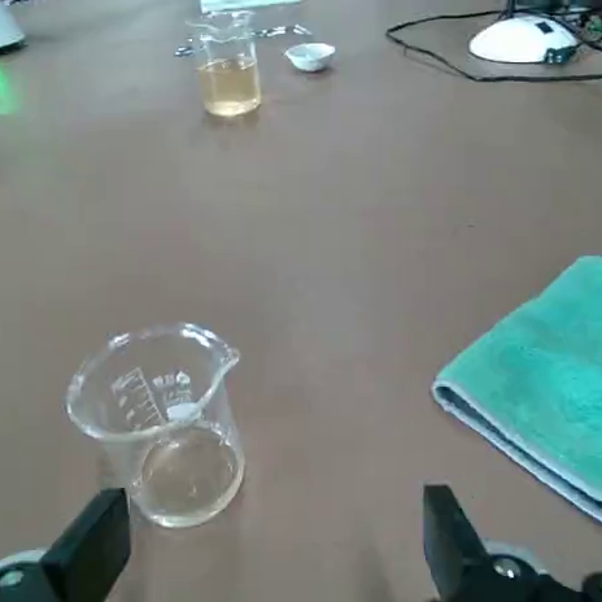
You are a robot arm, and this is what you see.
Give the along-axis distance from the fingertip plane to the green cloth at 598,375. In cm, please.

Around 9.5cm.

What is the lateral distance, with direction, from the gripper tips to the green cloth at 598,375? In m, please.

0.152m to the right.

